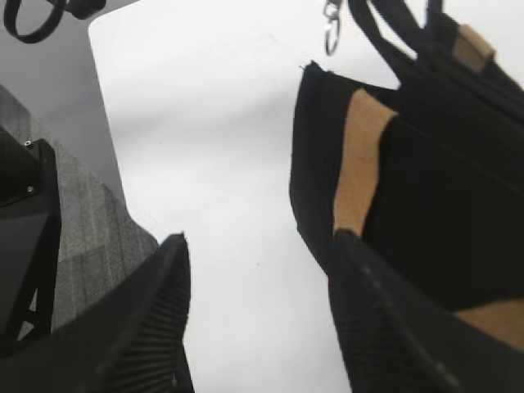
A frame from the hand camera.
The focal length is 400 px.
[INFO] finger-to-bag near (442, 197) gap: 0.126 meters
